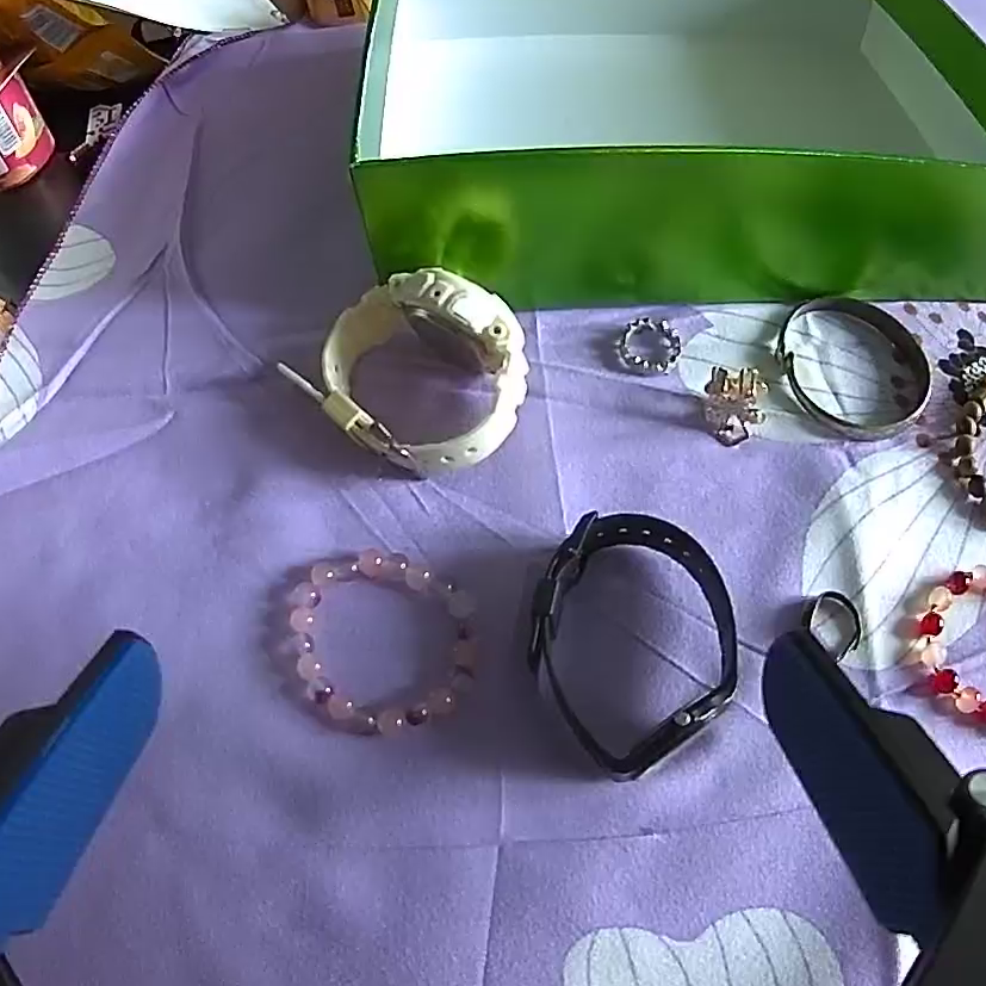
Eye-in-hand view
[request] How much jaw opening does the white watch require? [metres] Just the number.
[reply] 0.061
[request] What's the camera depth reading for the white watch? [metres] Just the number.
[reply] 0.215
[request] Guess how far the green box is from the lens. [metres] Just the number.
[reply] 0.321
